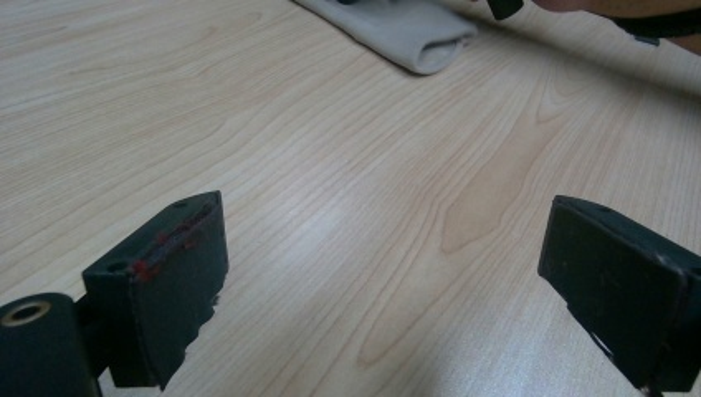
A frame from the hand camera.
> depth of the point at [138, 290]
5.9cm.
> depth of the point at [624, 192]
19.1cm.
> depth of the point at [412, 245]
15.3cm.
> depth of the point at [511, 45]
29.6cm.
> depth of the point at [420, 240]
15.5cm.
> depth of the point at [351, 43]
26.8cm.
